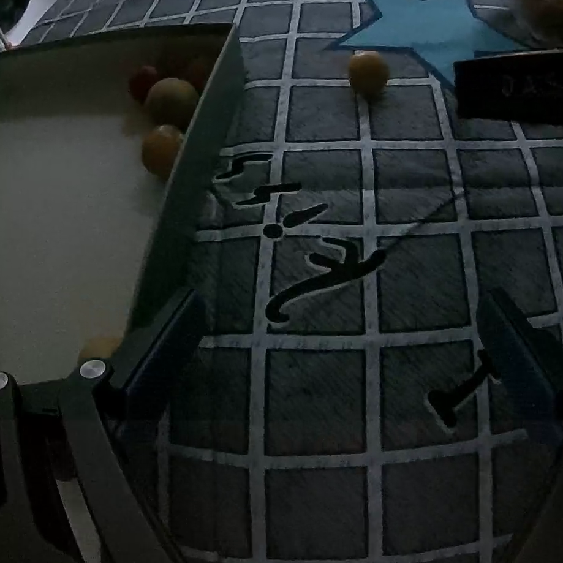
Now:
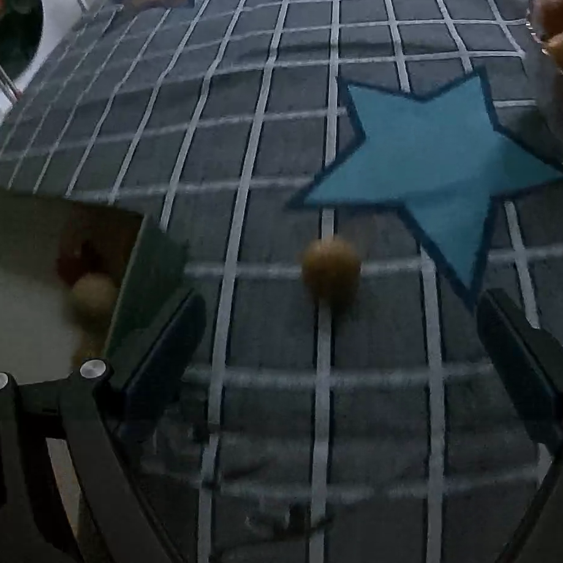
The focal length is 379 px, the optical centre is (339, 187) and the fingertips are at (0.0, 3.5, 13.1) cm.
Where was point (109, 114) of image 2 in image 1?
[159, 3]
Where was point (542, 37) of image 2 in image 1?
out of view
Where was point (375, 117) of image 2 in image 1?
[388, 5]
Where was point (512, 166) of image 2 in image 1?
[489, 38]
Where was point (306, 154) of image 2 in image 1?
[337, 21]
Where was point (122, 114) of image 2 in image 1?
[170, 4]
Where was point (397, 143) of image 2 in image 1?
[405, 19]
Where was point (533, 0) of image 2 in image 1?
out of view
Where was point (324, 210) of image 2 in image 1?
[356, 50]
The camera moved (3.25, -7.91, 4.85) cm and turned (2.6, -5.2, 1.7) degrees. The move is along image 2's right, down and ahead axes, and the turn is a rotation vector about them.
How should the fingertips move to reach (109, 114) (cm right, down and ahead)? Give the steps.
Match in image 1: (159, 3)
Lens distortion: noticeable, but triangulation still works here
Corrected for the turn = (159, 3) rotated by (-2.6, 5.2, -1.7) degrees = (198, 35)
Parallax in x = 198 - 109 = 89 px
Pixels from centre = 198 - 339 = -141 px
Depth = (focal length * move right - pixels from centre * move ahead) / parallax = (379 * 3.25 - (-141) * 4.85) / 89 = (1231.75 - (-683.85)) / 89 = 1915.6 / 89 = 21.5 cm
Right of the camera: about -15.3 cm
Down from the camera: about -4.9 cm
From the fingertips = (right, down, depth) - fingertips = (-15.3, -4.9, 21.5) - (0.0, 3.5, 13.1) = (-15.3, -8.4, 8.4) cm
Would closing now pinch that exact spot? no
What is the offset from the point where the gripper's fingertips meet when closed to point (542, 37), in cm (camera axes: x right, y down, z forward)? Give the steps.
Match in image 1: out of view, so can't triangulate
Depth by eye: about 15.2 cm
Right of the camera: about 9.7 cm
Down from the camera: about -7.2 cm
From the fingertips = (right, down, depth) - fingertips = (9.7, -7.2, 15.2) - (0.0, 3.5, 13.1) = (9.7, -10.7, 2.1) cm
Would closing now pinch that exact spot? no
